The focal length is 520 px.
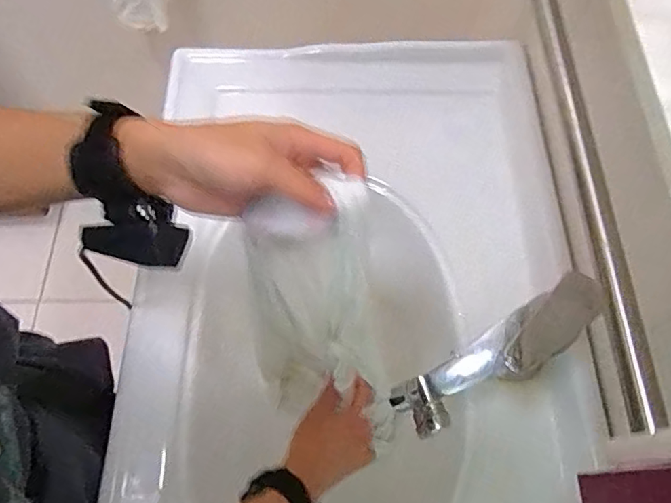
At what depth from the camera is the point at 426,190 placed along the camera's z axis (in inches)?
25.36

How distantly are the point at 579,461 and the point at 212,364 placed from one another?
0.39 meters

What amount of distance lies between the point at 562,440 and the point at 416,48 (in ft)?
1.67

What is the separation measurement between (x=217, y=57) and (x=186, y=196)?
0.44 metres

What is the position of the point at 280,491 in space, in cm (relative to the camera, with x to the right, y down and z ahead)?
(-4.3, 18.7, 40.6)

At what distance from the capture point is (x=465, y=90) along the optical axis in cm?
67.8

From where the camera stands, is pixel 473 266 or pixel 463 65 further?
pixel 463 65

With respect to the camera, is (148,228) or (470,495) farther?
(470,495)

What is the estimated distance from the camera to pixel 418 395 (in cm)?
43.8

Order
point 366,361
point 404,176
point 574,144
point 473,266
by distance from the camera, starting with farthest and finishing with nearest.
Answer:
point 404,176 → point 473,266 → point 366,361 → point 574,144

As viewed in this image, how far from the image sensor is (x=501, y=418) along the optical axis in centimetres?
53.5

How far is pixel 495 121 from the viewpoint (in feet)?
2.16

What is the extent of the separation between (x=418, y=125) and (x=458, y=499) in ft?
1.47

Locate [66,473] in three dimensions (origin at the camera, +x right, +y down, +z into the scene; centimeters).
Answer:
(-22.5, 18.5, 43.8)

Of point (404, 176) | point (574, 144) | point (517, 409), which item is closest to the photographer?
point (574, 144)

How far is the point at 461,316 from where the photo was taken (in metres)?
0.56

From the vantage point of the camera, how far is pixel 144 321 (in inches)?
21.46

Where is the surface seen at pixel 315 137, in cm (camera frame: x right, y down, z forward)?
(-1.2, -7.1, 32.2)

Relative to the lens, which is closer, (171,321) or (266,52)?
(171,321)

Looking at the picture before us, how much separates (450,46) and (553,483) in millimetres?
536

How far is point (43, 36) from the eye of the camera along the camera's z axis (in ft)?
3.11

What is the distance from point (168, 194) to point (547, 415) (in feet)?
1.37

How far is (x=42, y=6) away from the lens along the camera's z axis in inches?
35.65
